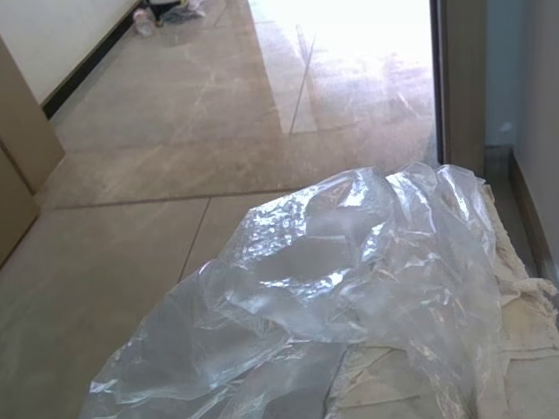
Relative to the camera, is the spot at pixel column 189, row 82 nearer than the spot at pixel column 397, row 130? no
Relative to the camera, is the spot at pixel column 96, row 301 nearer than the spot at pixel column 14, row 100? yes
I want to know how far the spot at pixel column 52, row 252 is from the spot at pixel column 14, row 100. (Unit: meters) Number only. 0.40
